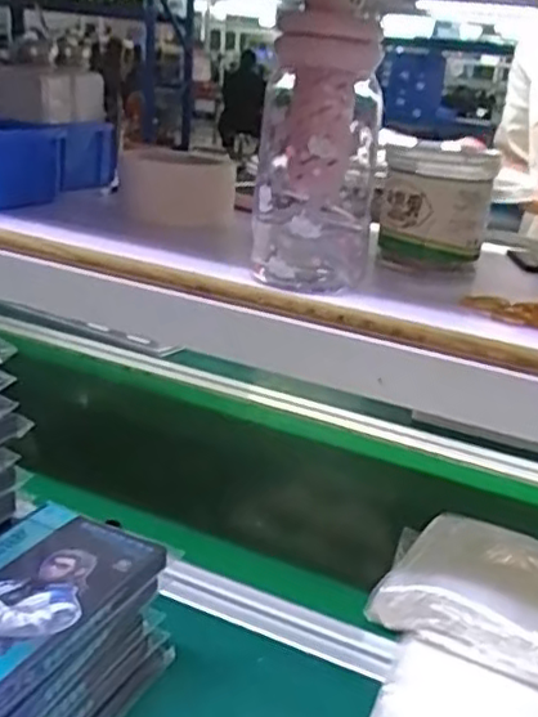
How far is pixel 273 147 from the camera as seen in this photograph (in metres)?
0.505

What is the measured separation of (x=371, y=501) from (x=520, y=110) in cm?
63.0

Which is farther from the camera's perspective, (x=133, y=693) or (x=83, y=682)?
(x=133, y=693)

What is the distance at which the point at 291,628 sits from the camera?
21.34 inches

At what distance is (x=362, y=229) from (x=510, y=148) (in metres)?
0.766

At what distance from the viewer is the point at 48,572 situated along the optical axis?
45.5 centimetres

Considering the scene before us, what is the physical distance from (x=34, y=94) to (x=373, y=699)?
0.630 metres

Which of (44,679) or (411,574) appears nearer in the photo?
(44,679)

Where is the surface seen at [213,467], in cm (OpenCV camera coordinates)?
(-5.9, 11.7, 83.1)

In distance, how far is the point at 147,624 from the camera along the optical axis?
1.573 feet

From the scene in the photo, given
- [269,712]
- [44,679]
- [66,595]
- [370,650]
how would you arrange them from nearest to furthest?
[44,679] → [66,595] → [269,712] → [370,650]

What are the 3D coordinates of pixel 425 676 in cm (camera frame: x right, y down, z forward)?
(10.3, 20.9, 50.0)

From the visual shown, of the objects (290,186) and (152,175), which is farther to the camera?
(152,175)

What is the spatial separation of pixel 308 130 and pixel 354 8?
0.073 meters

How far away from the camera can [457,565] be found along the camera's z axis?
552 mm

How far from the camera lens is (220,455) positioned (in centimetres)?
82.5

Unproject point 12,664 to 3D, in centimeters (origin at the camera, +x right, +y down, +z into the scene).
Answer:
(-12.7, 15.2, 38.7)

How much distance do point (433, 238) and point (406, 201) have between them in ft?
0.109

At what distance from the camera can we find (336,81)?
18.97 inches

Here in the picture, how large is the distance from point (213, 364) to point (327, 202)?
0.550m

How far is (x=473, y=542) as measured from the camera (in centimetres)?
59.0

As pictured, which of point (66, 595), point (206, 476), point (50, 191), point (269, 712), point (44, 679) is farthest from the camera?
point (206, 476)

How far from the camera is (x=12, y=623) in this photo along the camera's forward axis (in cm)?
41.3
